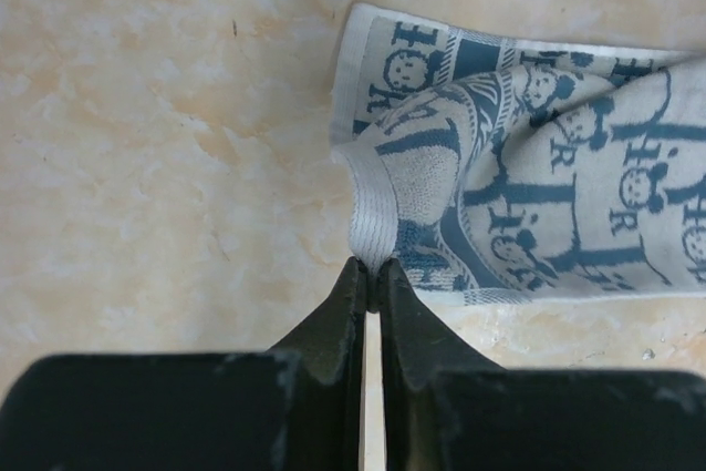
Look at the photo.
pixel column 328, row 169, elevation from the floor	0 cm.
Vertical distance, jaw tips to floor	14 cm.
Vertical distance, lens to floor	28 cm.
